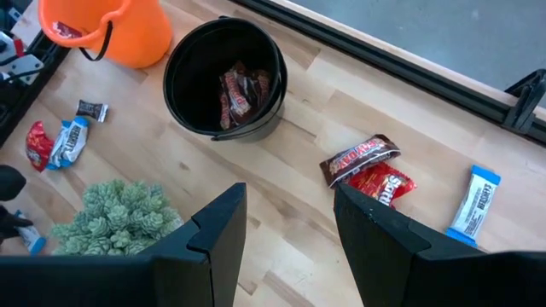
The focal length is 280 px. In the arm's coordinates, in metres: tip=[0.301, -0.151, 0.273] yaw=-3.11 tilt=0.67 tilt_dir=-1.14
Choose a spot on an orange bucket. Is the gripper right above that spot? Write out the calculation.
Orange bucket: pixel (120, 28)
Spot straight below the gripper: (341, 215)
Error right in the image ≈ -0.266 m
Error up in the image ≈ 0.246 m
Image right, in the arm's axes = (cos(yaw), sin(yaw)) = (cos(-3.11), sin(-3.11)) = (-1.000, -0.032)
Image up, in the arm's axes = (-sin(yaw), cos(yaw)) = (0.032, -1.000)
Move = error right · image right + error up · image up = -0.266 · (-1.000, -0.032) + 0.246 · (0.032, -1.000) = (0.274, -0.237) m
Goal = tip + move = (0.301, -0.151) + (0.274, -0.237) = (0.575, -0.388) m
Length of the move = √(0.274² + (-0.237)²) = 0.362 m
Lined up (within 0.02 m)? 0.362 ≥ 0.02, so no
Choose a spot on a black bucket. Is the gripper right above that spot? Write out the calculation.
Black bucket: pixel (228, 41)
Spot straight below the gripper: (341, 215)
Error right in the image ≈ -0.125 m
Error up in the image ≈ 0.223 m
Image right, in the arm's axes = (cos(yaw), sin(yaw)) = (cos(-3.11), sin(-3.11)) = (-1.000, -0.032)
Image up, in the arm's axes = (-sin(yaw), cos(yaw)) = (0.032, -1.000)
Move = error right · image right + error up · image up = -0.125 · (-1.000, -0.032) + 0.223 · (0.032, -1.000) = (0.132, -0.219) m
Goal = tip + move = (0.301, -0.151) + (0.132, -0.219) = (0.433, -0.370) m
Length of the move = √(0.132² + (-0.219)²) = 0.256 m
Lined up (within 0.02 m)? 0.256 ≥ 0.02, so no
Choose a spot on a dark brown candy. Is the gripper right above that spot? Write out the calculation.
Dark brown candy: pixel (378, 149)
Spot straight below the gripper: (341, 215)
Error right in the image ≈ 0.052 m
Error up in the image ≈ 0.080 m
Image right, in the arm's axes = (cos(yaw), sin(yaw)) = (cos(-3.11), sin(-3.11)) = (-1.000, -0.032)
Image up, in the arm's axes = (-sin(yaw), cos(yaw)) = (0.032, -1.000)
Move = error right · image right + error up · image up = 0.052 · (-1.000, -0.032) + 0.080 · (0.032, -1.000) = (-0.049, -0.082) m
Goal = tip + move = (0.301, -0.151) + (-0.049, -0.082) = (0.252, -0.233) m
Length of the move = √((-0.049)² + (-0.082)²) = 0.096 m
Lined up (within 0.02 m)? 0.096 ≥ 0.02, so no
